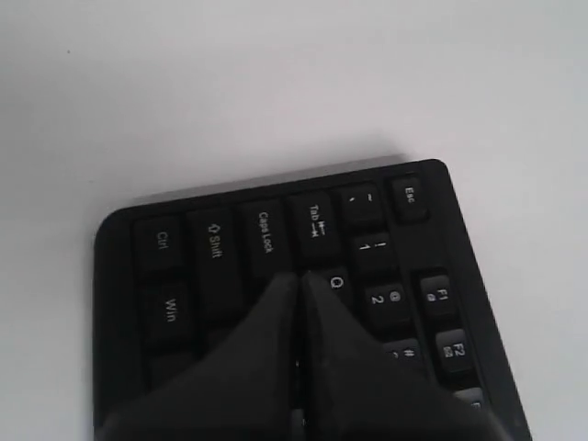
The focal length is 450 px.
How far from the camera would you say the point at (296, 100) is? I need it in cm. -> Approx. 20.8 cm.
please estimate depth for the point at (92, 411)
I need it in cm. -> Approx. 16.2 cm.
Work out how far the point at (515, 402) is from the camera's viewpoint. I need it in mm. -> Approx. 157 mm.
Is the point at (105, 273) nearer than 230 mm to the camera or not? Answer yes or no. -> Yes.
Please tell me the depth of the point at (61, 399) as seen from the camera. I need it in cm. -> Approx. 16.3 cm.
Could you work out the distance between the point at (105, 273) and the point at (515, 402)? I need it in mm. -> Approx. 150 mm.
